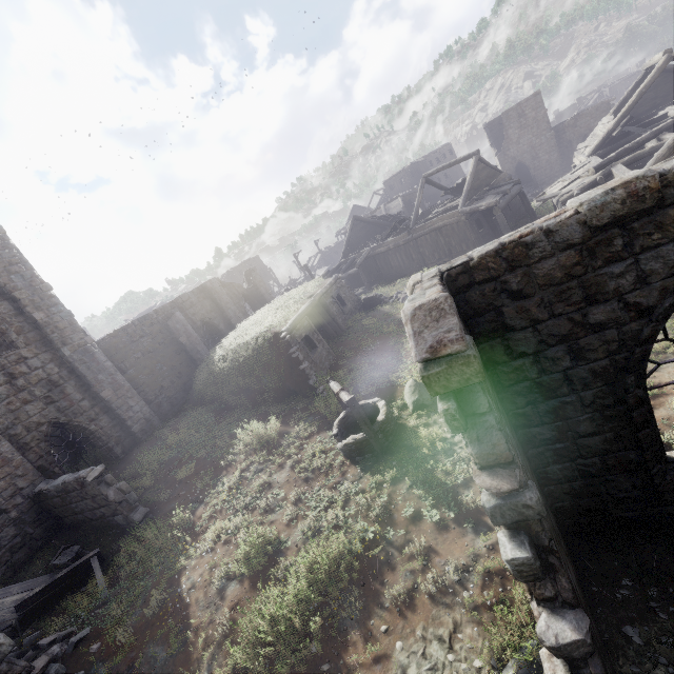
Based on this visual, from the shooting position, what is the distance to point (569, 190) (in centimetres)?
1841

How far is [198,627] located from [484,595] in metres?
5.63

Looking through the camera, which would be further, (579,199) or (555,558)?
(579,199)

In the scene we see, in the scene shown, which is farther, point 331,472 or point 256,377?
point 256,377

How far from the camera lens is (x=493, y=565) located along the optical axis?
6.06 meters

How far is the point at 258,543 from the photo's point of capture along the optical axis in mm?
7816

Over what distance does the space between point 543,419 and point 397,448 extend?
5144 mm

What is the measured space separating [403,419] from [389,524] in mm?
3681

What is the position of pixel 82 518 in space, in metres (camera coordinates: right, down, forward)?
(-8.29, 5.92, 10.98)

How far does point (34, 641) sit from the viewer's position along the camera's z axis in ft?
25.0

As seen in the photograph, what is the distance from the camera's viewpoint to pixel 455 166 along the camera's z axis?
56.1 metres

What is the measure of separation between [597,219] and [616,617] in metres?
5.45

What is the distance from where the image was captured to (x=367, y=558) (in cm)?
702

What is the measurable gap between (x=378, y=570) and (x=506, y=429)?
15.9 ft

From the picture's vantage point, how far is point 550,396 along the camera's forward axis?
496 cm

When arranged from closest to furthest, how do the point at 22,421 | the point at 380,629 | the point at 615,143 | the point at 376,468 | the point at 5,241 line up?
the point at 380,629 → the point at 376,468 → the point at 22,421 → the point at 5,241 → the point at 615,143

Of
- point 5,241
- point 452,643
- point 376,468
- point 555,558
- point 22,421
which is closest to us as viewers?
point 555,558

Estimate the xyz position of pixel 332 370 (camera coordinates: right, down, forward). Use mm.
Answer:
(-215, 1502, 15258)

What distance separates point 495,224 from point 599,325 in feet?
77.6

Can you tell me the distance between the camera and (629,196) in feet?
12.2

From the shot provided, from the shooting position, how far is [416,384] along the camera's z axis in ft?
36.7

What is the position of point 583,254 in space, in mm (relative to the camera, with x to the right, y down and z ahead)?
(2994, -1002, 4086)
